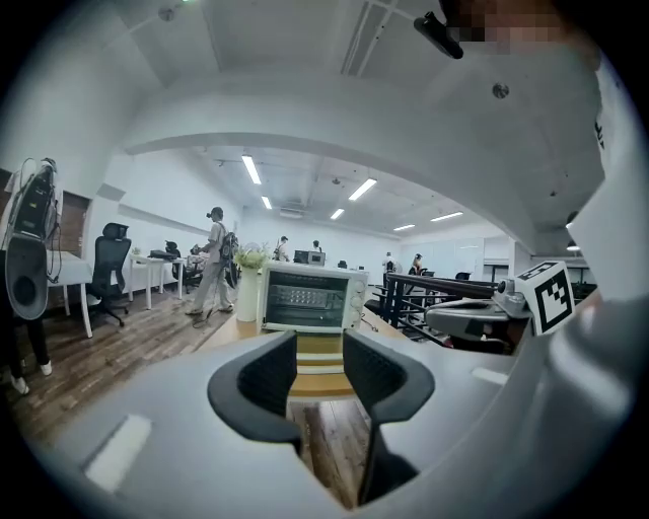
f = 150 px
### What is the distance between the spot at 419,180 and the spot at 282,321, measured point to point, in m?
2.154 meters

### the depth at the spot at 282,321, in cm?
60.3 centimeters

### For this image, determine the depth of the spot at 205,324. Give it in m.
1.721 meters

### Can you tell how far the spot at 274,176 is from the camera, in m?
4.206 meters

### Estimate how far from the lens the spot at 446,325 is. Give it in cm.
16.5 centimeters

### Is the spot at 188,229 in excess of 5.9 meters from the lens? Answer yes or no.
no

